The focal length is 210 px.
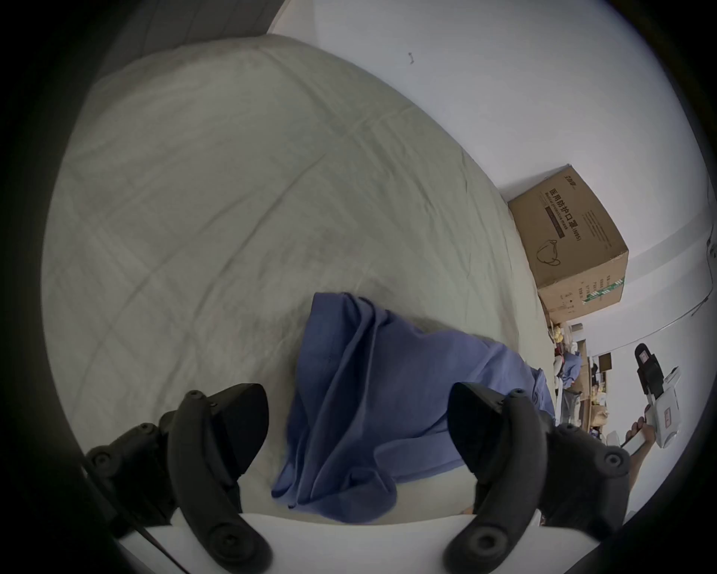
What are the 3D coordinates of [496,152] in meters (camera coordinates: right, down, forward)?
(0.680, -0.668, 0.761)

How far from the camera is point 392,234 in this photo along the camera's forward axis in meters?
0.19

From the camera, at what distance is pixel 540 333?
53.2 cm

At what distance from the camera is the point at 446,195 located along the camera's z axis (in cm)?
32.2

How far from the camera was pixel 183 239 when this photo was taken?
0.297ft

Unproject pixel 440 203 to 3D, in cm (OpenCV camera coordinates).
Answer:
(12.3, -12.7, 28.9)

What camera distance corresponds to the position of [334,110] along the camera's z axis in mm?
229

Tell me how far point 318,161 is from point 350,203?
0.172 ft

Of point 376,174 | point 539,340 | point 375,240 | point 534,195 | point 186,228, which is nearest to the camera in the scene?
point 186,228

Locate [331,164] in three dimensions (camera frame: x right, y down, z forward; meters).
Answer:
(-0.026, -0.118, 0.180)

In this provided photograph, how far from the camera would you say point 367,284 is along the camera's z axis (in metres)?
0.16

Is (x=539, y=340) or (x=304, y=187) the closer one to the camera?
(x=304, y=187)

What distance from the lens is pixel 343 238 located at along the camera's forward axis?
0.517ft

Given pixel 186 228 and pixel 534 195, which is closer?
pixel 186 228

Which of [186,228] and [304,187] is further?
[304,187]

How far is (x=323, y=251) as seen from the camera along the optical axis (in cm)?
14.4

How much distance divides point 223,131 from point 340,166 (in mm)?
117

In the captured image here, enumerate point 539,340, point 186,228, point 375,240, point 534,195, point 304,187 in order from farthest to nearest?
point 534,195, point 539,340, point 375,240, point 304,187, point 186,228

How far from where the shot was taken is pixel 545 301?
74.6cm

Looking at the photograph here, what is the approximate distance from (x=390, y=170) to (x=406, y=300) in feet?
0.56

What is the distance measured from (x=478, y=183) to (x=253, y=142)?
694mm

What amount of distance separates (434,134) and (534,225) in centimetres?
73.2

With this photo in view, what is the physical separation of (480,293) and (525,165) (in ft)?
3.52
